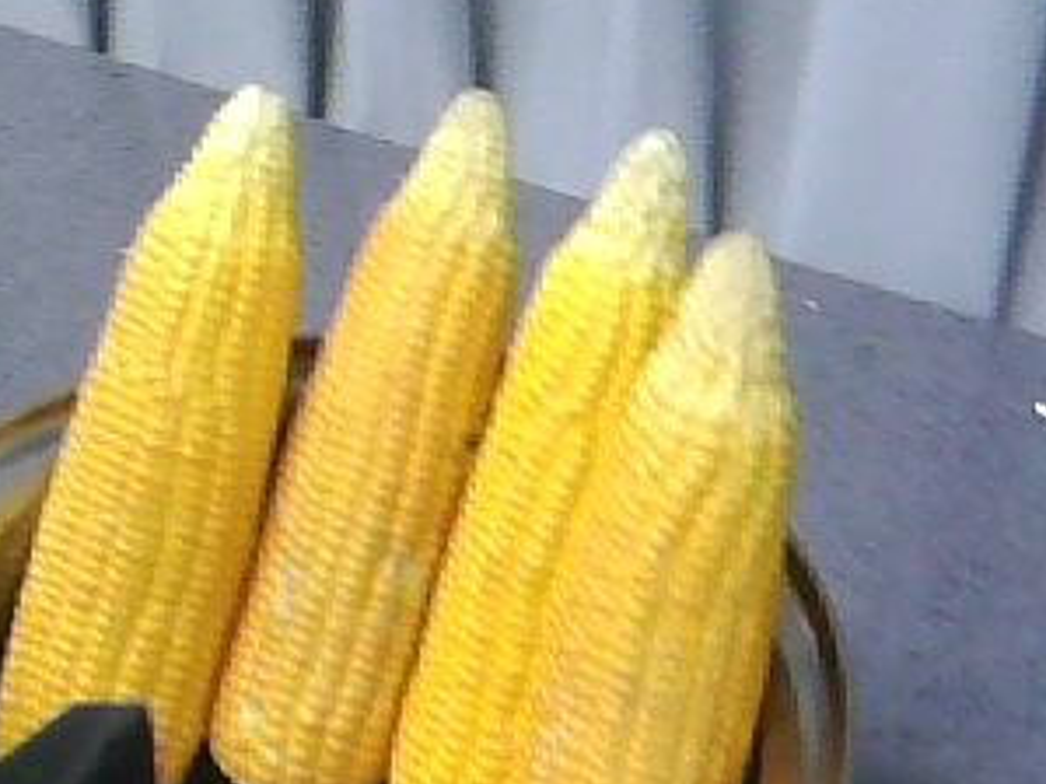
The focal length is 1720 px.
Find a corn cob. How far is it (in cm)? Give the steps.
Position in the image: (673, 561)
Endpoints: (545, 624), (769, 664)
Size in the image = √((769 - 545)² + (664 - 624)²) = 228 px
Physical size ≈ 5.0 cm
Depth = focal length × physical size / size in the image = 1720 × 5.0 / 228 = 37.7 cm
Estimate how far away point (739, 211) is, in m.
0.77
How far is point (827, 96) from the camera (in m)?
0.71
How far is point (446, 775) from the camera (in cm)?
41.2
